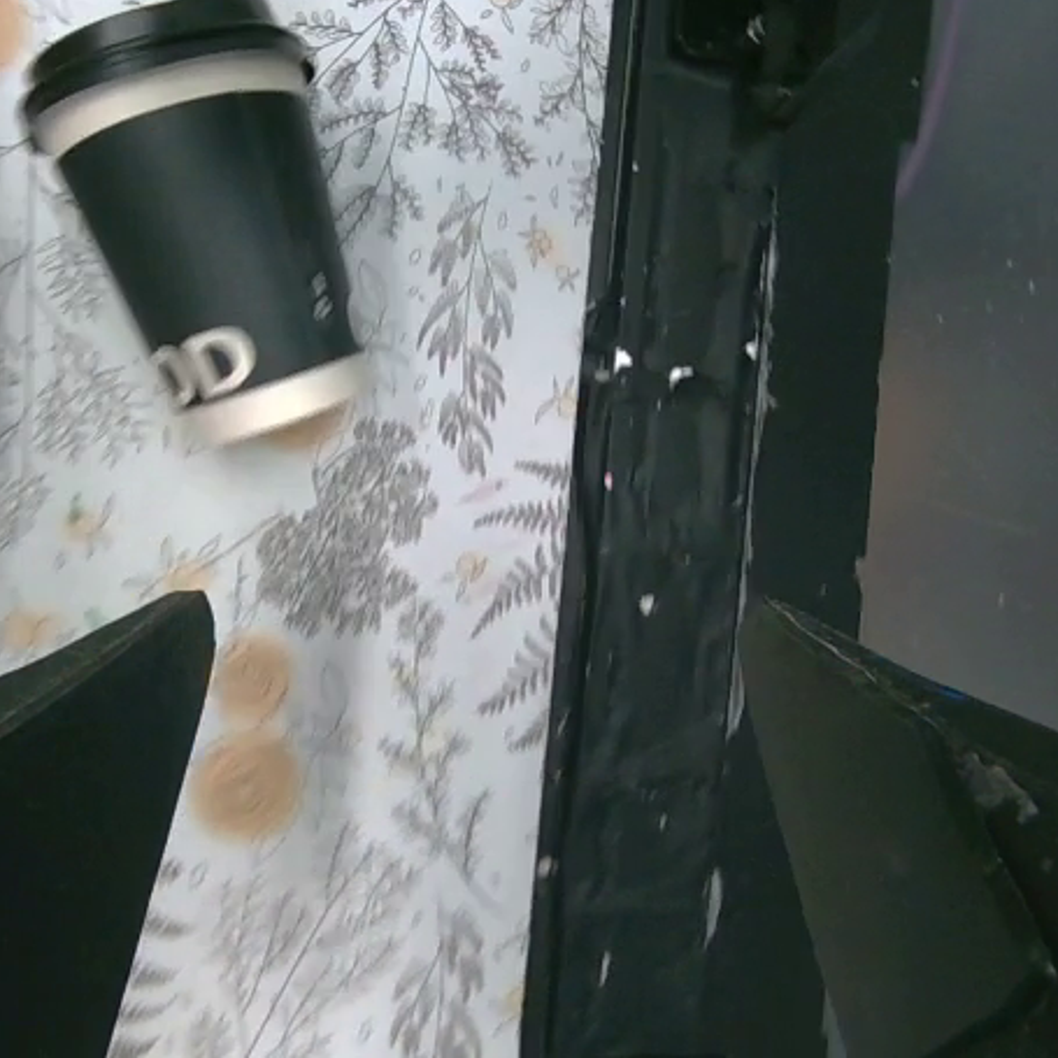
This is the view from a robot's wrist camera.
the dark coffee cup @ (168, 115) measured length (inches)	4.6
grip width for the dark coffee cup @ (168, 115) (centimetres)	6.9
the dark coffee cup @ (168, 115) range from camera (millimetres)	245
